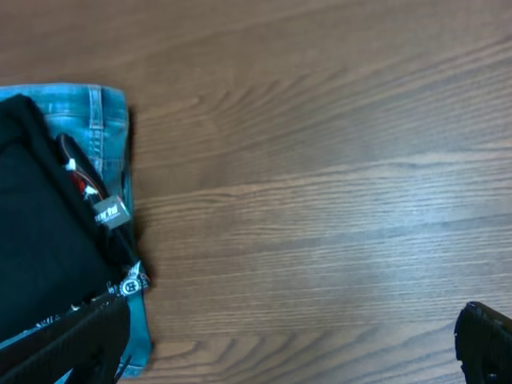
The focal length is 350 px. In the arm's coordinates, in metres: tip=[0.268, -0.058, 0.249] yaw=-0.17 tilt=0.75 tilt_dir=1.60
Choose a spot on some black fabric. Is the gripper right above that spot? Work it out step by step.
Black fabric: pixel (32, 268)
Where the gripper would land: (339, 297)
Offset right in the image ~ -0.247 m
Offset up in the image ~ 0.020 m
Image right, in the arm's axes = (cos(yaw), sin(yaw)) = (cos(-0.17), sin(-0.17)) = (0.986, -0.169)
Image up, in the arm's axes = (-sin(yaw), cos(yaw)) = (0.169, 0.986)
Move = offset right * image right + offset up * image up = -0.247 * (0.986, -0.169) + 0.020 * (0.169, 0.986) = (-0.240, 0.061) m
Goal = tip + move = (0.268, -0.058) + (-0.240, 0.061) = (0.028, 0.003) m
Distance to move = sqrt((-0.240)**2 + 0.061**2) = 0.248 m
Lined up (within 0.02 m)? 0.248 >= 0.02, so no
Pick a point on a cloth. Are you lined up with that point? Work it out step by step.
Cloth: pixel (84, 110)
Where the gripper would land: (339, 297)
Offset right in the image ~ -0.270 m
Offset up in the image ~ 0.192 m
Image right, in the arm's axes = (cos(yaw), sin(yaw)) = (cos(-0.17), sin(-0.17)) = (0.986, -0.169)
Image up, in the arm's axes = (-sin(yaw), cos(yaw)) = (0.169, 0.986)
Move = offset right * image right + offset up * image up = -0.270 * (0.986, -0.169) + 0.192 * (0.169, 0.986) = (-0.234, 0.235) m
Goal = tip + move = (0.268, -0.058) + (-0.234, 0.235) = (0.034, 0.177) m
Distance to move = sqrt((-0.234)**2 + 0.235**2) = 0.332 m
Lined up (within 0.02 m)? 0.332 >= 0.02, so no
